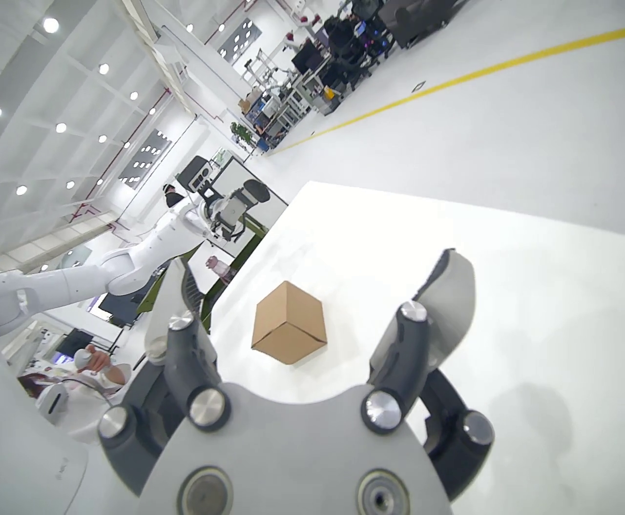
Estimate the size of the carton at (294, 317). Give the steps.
Actual size ≈ 11.2 cm
Edges: (275, 358), (306, 293)
Apparent size = sqrt((306 - 275)^2 + (358 - 293)^2) = 72 px
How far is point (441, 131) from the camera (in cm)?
151.3
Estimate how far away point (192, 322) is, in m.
0.081
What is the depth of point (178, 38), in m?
4.441
